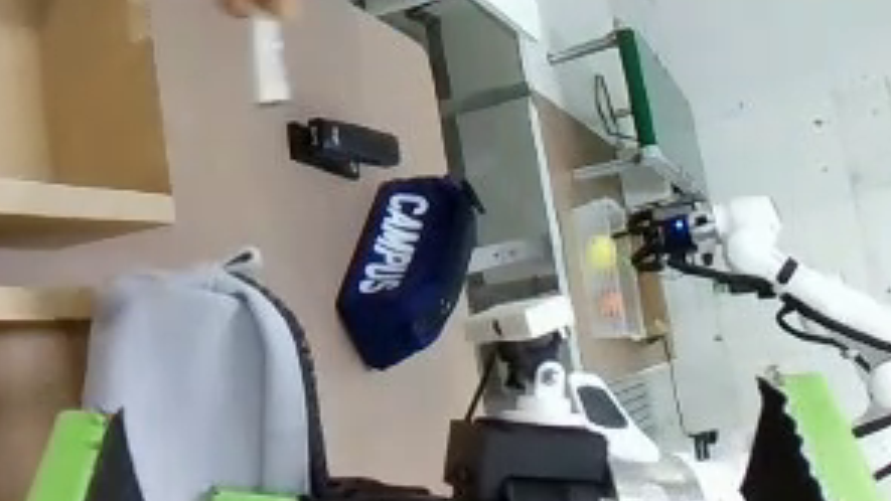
(1) For a 20 centimeters opening, is the pouch at (409, 270) narrow enough?
Solution: yep
(2) Depth to the pouch at (409, 270), please. Give it in centimetres. No need to be exact. Just the number.
Solution: 98
